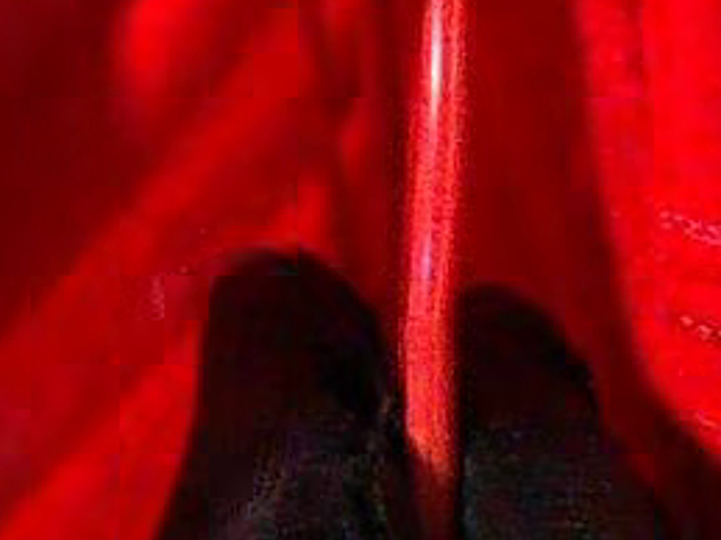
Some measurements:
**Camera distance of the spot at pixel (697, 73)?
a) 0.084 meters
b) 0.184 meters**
a

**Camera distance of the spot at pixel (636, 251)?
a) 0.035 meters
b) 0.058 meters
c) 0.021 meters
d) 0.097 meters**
d

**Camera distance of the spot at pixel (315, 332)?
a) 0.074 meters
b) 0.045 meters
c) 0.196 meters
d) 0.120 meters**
a

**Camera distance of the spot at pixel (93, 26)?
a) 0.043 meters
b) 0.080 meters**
b

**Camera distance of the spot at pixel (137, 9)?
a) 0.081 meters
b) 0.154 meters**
a

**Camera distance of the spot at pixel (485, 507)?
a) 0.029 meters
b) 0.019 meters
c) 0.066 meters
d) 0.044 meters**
c

